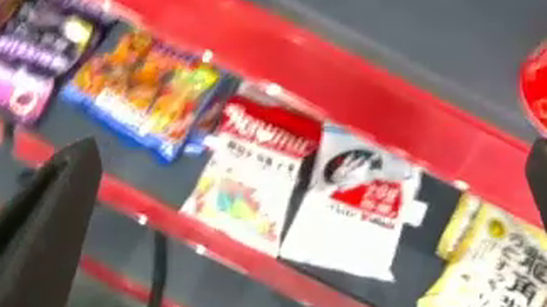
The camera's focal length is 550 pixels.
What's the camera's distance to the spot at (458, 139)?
Around 29.4 centimetres.
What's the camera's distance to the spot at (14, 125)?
Around 68.6 centimetres.
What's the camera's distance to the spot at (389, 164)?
Around 68.8 centimetres.
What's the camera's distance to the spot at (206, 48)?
Around 31.0 centimetres.
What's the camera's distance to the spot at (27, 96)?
Around 68.8 centimetres.
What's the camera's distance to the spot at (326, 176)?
Around 67.7 centimetres.
